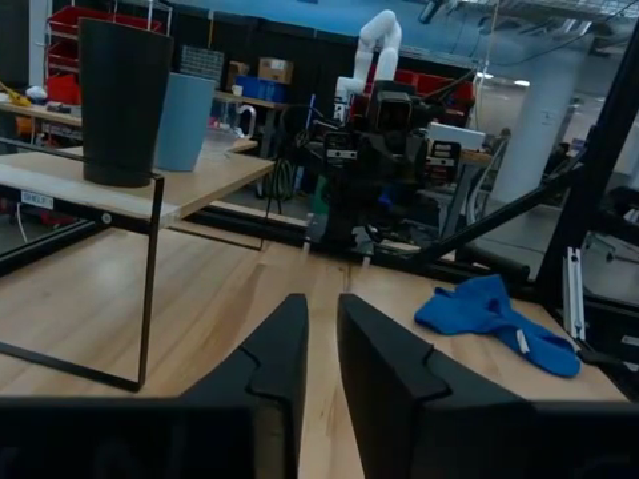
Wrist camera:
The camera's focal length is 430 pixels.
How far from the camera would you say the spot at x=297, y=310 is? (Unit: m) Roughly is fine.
0.09 metres

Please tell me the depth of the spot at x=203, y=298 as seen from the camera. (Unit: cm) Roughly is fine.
53 centimetres

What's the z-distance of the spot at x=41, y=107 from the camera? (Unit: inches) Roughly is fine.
86 inches

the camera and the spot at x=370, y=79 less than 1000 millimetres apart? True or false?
false

